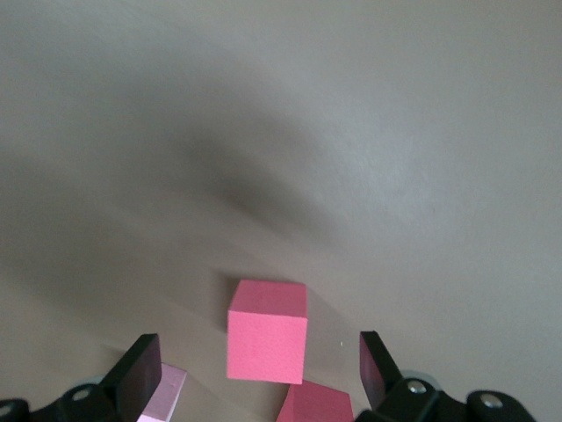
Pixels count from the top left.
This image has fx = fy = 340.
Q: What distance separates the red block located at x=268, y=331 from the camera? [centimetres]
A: About 25.9 cm.
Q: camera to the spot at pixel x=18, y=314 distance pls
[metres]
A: About 0.327 m.
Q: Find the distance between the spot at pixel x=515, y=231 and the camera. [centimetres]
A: About 29.3 cm.
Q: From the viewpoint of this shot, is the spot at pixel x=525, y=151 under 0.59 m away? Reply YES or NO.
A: YES.
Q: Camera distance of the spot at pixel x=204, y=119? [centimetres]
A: About 28.1 cm.
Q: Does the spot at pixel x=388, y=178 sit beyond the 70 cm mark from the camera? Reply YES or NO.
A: NO.
